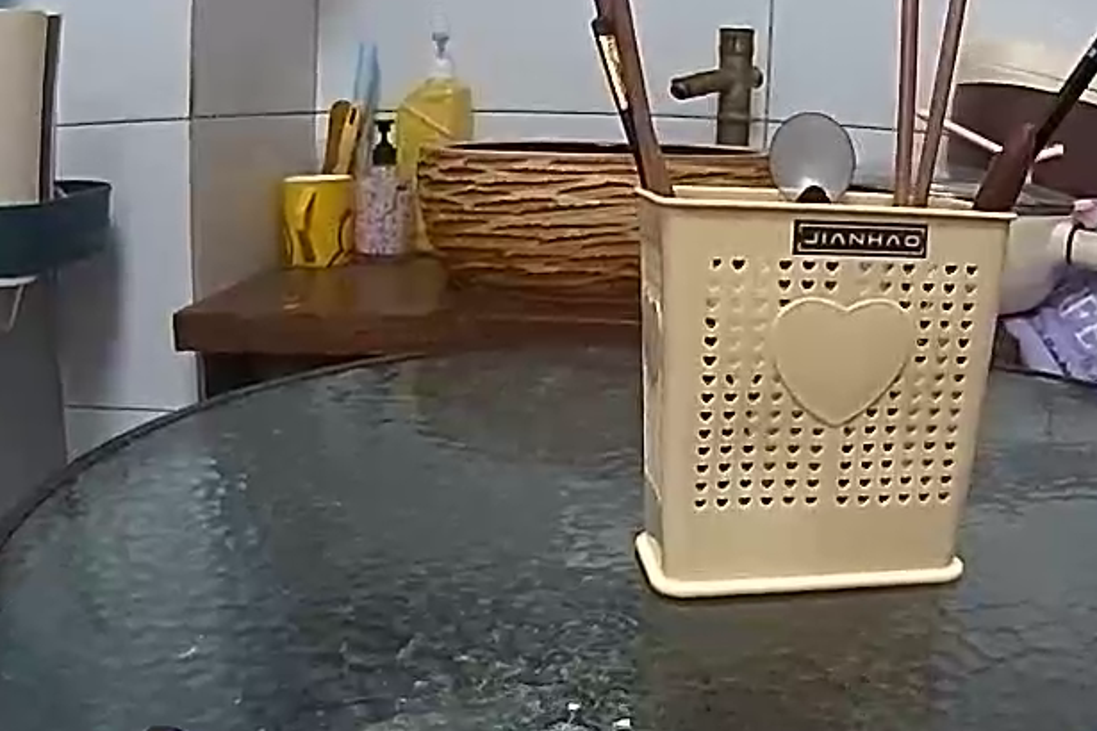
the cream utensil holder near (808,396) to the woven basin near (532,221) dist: 627mm
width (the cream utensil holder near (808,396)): 135mm
